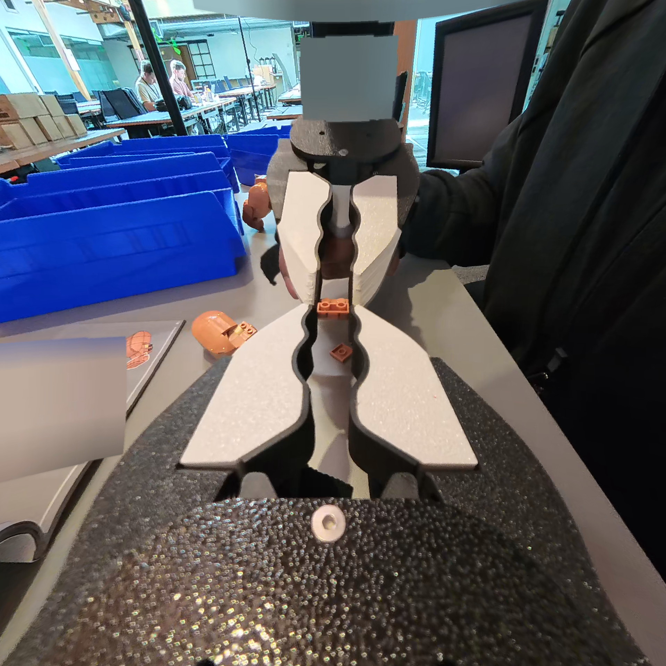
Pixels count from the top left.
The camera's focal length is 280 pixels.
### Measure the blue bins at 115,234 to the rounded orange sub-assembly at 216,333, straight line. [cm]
That's roughly 16.0 cm.

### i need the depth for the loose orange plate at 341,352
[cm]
24.4 cm, roughly.

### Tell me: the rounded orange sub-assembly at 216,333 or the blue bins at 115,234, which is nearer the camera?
The rounded orange sub-assembly is nearer the lens.

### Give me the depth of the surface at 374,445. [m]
Somewhere near 0.067 m.

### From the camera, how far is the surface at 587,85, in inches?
It's 7.6 in away.

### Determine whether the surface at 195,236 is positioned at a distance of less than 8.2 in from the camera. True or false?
False.

